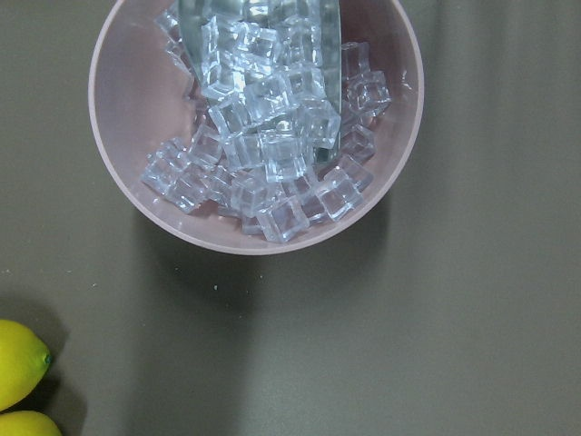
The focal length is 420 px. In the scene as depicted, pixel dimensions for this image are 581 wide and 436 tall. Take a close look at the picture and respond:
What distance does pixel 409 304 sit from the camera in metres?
0.341

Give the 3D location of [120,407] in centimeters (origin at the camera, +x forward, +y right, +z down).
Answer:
(34.1, -13.9, 15.5)

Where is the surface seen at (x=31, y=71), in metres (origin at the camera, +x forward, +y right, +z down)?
(0.365, -0.227, -0.127)

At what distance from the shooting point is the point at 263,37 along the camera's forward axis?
26.4 cm

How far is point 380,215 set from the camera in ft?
1.138

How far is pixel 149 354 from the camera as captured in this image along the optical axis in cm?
34.3

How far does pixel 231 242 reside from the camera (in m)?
0.265

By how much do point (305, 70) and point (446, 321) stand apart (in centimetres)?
22.4

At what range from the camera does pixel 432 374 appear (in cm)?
33.6

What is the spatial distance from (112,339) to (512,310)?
0.327 metres

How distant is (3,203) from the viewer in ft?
1.170

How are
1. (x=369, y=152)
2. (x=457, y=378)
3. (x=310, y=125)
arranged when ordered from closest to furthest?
(x=310, y=125) → (x=369, y=152) → (x=457, y=378)

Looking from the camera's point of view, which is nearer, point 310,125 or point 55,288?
point 310,125

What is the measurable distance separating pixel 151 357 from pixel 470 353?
25.9 centimetres

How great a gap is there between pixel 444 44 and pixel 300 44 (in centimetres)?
15.7

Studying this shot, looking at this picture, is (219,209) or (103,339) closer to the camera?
(219,209)

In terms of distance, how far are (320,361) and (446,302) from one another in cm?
11.2

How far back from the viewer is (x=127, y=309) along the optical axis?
347mm

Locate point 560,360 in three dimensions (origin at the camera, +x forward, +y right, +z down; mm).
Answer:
(334, 215, 115)

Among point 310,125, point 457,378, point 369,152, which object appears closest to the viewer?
point 310,125

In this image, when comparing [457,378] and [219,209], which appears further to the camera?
[457,378]

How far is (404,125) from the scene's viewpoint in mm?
267

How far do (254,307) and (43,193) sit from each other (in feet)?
0.670
